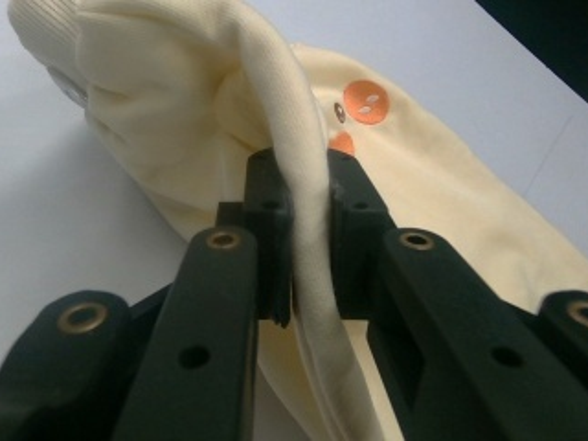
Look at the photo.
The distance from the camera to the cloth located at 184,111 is 0.12 m.
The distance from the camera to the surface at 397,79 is 0.32 m.
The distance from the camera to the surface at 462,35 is 0.41 m.
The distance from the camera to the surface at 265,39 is 0.10 m.
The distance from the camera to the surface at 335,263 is 0.09 m.
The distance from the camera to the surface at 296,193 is 0.10 m.
